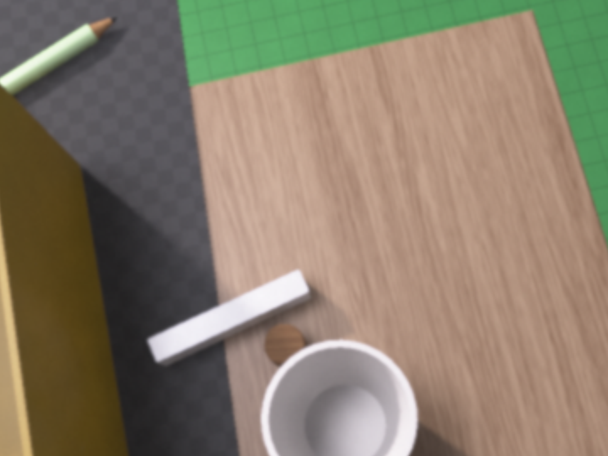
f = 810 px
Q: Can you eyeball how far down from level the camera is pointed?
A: 73°
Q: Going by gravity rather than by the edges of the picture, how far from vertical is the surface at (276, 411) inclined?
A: 9°
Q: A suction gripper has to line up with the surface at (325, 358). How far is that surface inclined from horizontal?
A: 82°
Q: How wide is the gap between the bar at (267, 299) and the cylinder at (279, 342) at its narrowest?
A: 11 millimetres
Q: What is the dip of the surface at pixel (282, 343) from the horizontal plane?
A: 0°
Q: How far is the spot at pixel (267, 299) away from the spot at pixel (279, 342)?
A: 27 millimetres
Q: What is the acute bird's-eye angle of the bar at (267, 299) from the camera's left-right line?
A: 24°
